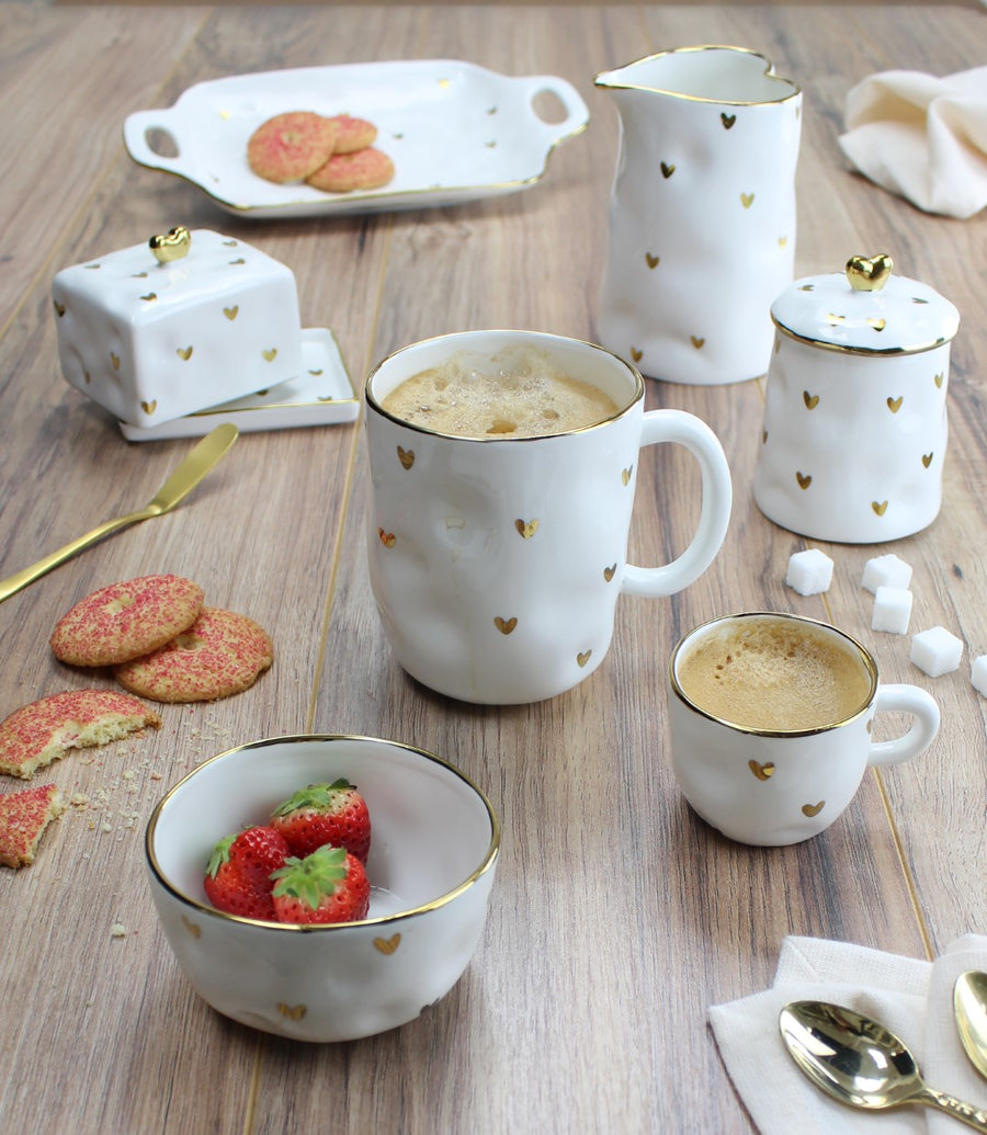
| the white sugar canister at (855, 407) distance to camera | 830 millimetres |
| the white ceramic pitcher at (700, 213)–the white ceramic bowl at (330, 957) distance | 472 millimetres |
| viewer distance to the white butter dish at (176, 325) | 894 millimetres |
